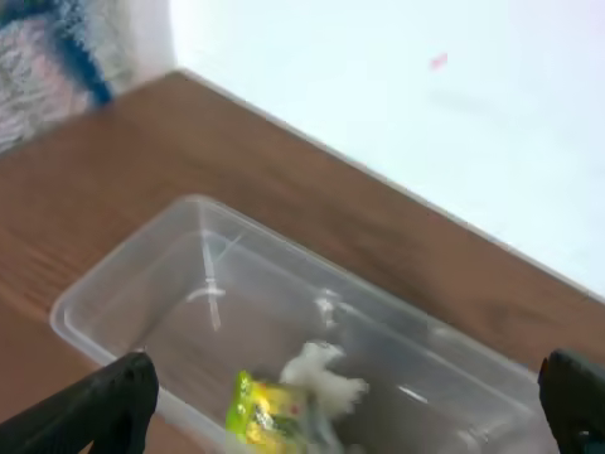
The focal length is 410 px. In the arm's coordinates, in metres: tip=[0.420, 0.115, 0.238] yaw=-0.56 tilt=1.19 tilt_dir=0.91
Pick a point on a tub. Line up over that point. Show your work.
Tub: at (183, 271)
Going straight down, the gripper lands: below the image
Gap right in the image ~ -0.091 m
Gap up in the image ~ 0.160 m
Image right, in the arm's axes = (cos(yaw), sin(yaw)) = (cos(-0.56), sin(-0.56)) = (0.847, -0.531)
Image up, in the arm's axes = (-sin(yaw), cos(yaw)) = (0.531, 0.847)
Move = gap right * image right + gap up * image up = -0.091 * (0.847, -0.531) + 0.160 * (0.531, 0.847) = (0.008, 0.184) m
New position = tip + move = (0.420, 0.115) + (0.008, 0.184) = (0.428, 0.299) m
Length of the move = sqrt(0.008**2 + 0.184**2) = 0.184 m
Lined up before the move (within 0.02 m)? 0.184 >= 0.02, so no
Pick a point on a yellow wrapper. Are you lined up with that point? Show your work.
Yellow wrapper: at (259, 406)
Going straight down, the gripper lands: below the image
Gap right in the image ~ -0.013 m
Gap up in the image ~ 0.060 m
Image right, in the arm's axes = (cos(yaw), sin(yaw)) = (cos(-0.56), sin(-0.56)) = (0.847, -0.531)
Image up, in the arm's axes = (-sin(yaw), cos(yaw)) = (0.531, 0.847)
Move = gap right * image right + gap up * image up = -0.013 * (0.847, -0.531) + 0.060 * (0.531, 0.847) = (0.021, 0.058) m
New position = tip + move = (0.420, 0.115) + (0.021, 0.058) = (0.441, 0.173) m
Length of the move = sqrt(0.021**2 + 0.058**2) = 0.062 m
Lined up (within 0.02 m)? 0.062 >= 0.02, so no
